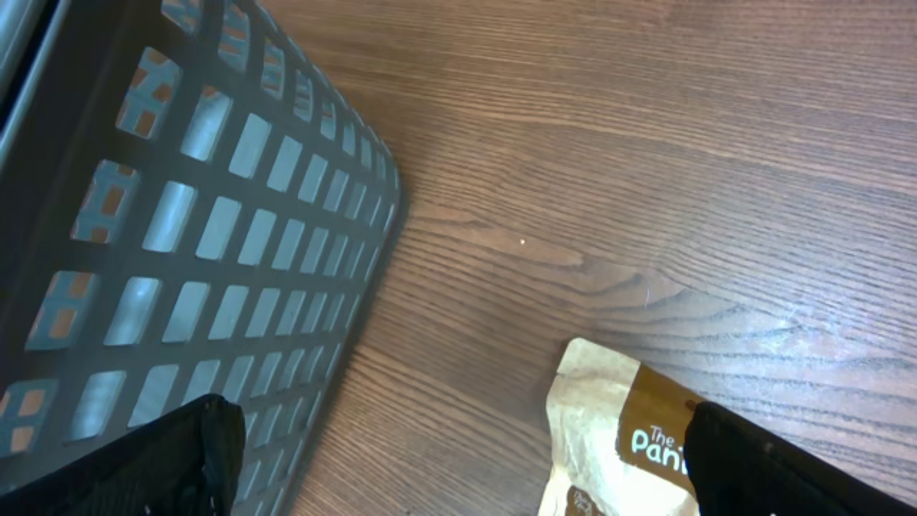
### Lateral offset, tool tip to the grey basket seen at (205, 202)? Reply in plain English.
Centering the tool tip on the grey basket seen at (205, 202) calls for a sideways translation of 9.7 cm to the left.

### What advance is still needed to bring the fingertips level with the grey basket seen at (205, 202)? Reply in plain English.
The along-axis distance from the fingertips to the grey basket seen at (205, 202) works out to 9.8 cm.

